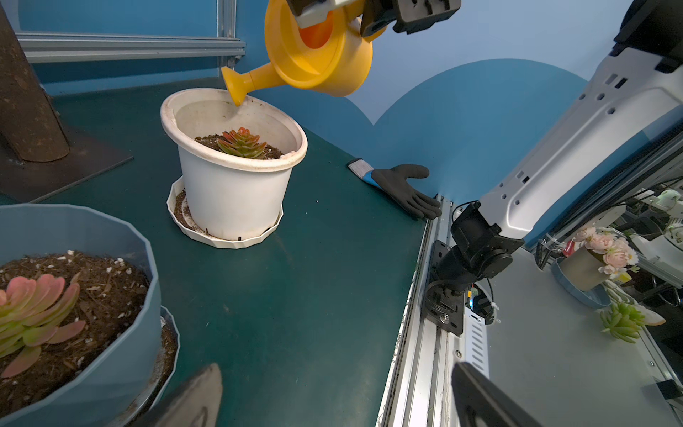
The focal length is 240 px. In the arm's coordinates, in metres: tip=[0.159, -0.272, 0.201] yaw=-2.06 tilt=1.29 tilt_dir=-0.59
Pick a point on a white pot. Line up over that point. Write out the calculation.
White pot: pixel (236, 195)
Spot straight below the gripper: below the image
Offset right in the image: about -0.092 m
Offset up in the image: about 0.198 m
Image right, in the arm's axes = (cos(yaw), sin(yaw)) = (cos(-2.06), sin(-2.06)) = (-0.470, -0.883)
Image up, in the arm's axes = (-sin(yaw), cos(yaw)) = (0.883, -0.470)
Move = offset right * image right + offset up * image up = -0.092 * (-0.470, -0.883) + 0.198 * (0.883, -0.470) = (0.218, -0.012) m
Target = tip + move = (0.159, -0.272) + (0.218, -0.012) = (0.377, -0.284) m
Length of the move = sqrt(0.218^2 + (-0.012)^2) = 0.218 m
Lined up before the move (within 0.02 m)? 0.218 >= 0.02, so no
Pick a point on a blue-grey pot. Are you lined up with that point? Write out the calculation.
Blue-grey pot: pixel (121, 296)
Spot straight below the gripper: below the image
Offset right in the image: about -0.136 m
Offset up in the image: about 0.064 m
Image right, in the arm's axes = (cos(yaw), sin(yaw)) = (cos(-2.06), sin(-2.06)) = (-0.470, -0.883)
Image up, in the arm's axes = (-sin(yaw), cos(yaw)) = (0.883, -0.470)
Move = offset right * image right + offset up * image up = -0.136 * (-0.470, -0.883) + 0.064 * (0.883, -0.470) = (0.120, 0.090) m
Target = tip + move = (0.159, -0.272) + (0.120, 0.090) = (0.279, -0.182) m
Length of the move = sqrt(0.120^2 + 0.090^2) = 0.150 m
Lined up (within 0.02 m)? 0.150 >= 0.02, so no
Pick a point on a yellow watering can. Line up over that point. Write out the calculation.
Yellow watering can: pixel (322, 54)
Spot straight below the gripper: below the image
Offset right in the image: about -0.032 m
Offset up in the image: about 0.260 m
Image right, in the arm's axes = (cos(yaw), sin(yaw)) = (cos(-2.06), sin(-2.06)) = (-0.470, -0.883)
Image up, in the arm's axes = (-sin(yaw), cos(yaw)) = (0.883, -0.470)
Move = offset right * image right + offset up * image up = -0.032 * (-0.470, -0.883) + 0.260 * (0.883, -0.470) = (0.245, -0.094) m
Target = tip + move = (0.159, -0.272) + (0.245, -0.094) = (0.404, -0.366) m
Length of the move = sqrt(0.245^2 + (-0.094)^2) = 0.262 m
Lined up before the move (within 0.02 m)? 0.262 >= 0.02, so no
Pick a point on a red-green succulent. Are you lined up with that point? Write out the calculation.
Red-green succulent: pixel (242, 143)
Spot straight below the gripper: below the image
Offset right in the image: about -0.104 m
Offset up in the image: about 0.257 m
Image right, in the arm's axes = (cos(yaw), sin(yaw)) = (cos(-2.06), sin(-2.06)) = (-0.470, -0.883)
Image up, in the arm's axes = (-sin(yaw), cos(yaw)) = (0.883, -0.470)
Move = offset right * image right + offset up * image up = -0.104 * (-0.470, -0.883) + 0.257 * (0.883, -0.470) = (0.276, -0.029) m
Target = tip + move = (0.159, -0.272) + (0.276, -0.029) = (0.435, -0.301) m
Length of the move = sqrt(0.276^2 + (-0.029)^2) = 0.278 m
Lined up (within 0.02 m)? 0.278 >= 0.02, so no
